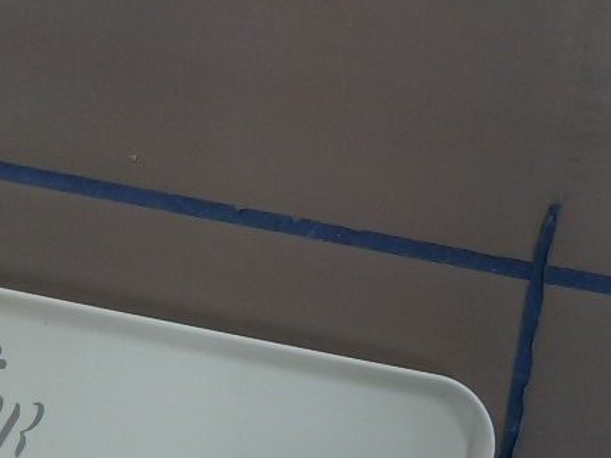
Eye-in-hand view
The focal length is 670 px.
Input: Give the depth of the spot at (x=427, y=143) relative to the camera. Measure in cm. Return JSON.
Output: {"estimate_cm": 36.7}
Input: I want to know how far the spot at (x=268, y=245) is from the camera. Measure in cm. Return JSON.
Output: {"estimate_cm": 36.2}
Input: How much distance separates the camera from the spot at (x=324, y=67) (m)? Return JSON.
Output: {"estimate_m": 0.375}
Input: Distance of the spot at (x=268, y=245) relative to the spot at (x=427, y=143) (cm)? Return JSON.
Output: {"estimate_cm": 10.4}
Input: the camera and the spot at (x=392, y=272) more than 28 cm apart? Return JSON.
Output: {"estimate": true}
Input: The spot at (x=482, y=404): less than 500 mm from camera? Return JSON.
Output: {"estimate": true}
